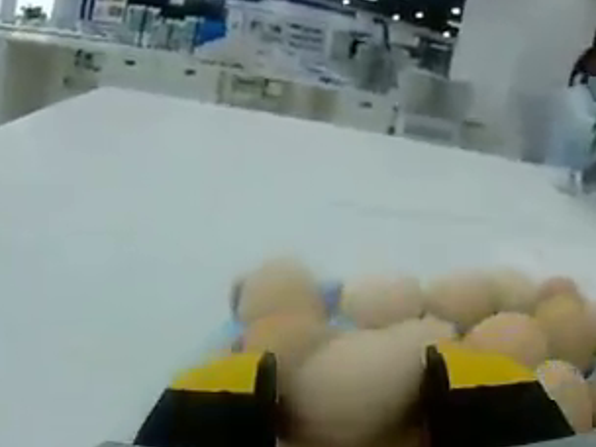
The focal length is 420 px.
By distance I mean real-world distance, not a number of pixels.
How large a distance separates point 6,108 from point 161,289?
2985 mm

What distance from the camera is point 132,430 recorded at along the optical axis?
146mm

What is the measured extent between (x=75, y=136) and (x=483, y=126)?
3028 millimetres

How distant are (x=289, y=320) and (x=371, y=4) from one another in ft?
17.677

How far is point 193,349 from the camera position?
0.205 meters

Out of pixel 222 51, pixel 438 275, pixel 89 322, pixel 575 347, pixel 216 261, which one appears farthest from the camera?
pixel 222 51

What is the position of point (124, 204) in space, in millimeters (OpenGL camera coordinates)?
(-154, 12, -346)

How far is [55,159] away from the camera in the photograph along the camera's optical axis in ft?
1.333

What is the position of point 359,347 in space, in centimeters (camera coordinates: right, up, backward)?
(1.6, -3.4, -10.8)

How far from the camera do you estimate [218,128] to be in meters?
0.731

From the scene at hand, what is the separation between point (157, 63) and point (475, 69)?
272.2cm

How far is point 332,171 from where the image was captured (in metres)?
0.600

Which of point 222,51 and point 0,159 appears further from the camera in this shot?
point 222,51

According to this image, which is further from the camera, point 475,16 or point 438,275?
point 475,16

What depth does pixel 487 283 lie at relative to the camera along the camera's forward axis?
0.219m

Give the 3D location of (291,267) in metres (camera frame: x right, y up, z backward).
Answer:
(-0.004, -0.023, -0.214)

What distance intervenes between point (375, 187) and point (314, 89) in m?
2.484

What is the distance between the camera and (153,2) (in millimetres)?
4839

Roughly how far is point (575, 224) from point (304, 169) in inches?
17.73

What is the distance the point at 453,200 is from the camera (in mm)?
577

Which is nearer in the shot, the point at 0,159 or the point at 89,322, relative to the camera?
the point at 89,322

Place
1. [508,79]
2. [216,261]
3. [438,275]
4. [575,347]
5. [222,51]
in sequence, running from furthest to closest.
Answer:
[508,79] → [222,51] → [438,275] → [216,261] → [575,347]

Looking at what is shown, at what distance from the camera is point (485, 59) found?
3.193 m
